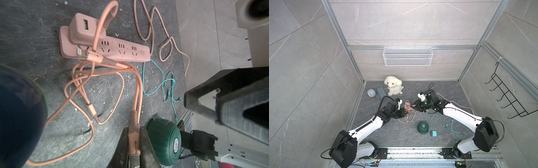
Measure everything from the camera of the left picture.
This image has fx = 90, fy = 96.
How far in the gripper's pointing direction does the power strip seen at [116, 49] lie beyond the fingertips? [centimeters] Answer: ~15.4 cm
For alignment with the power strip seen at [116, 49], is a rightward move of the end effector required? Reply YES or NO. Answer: NO
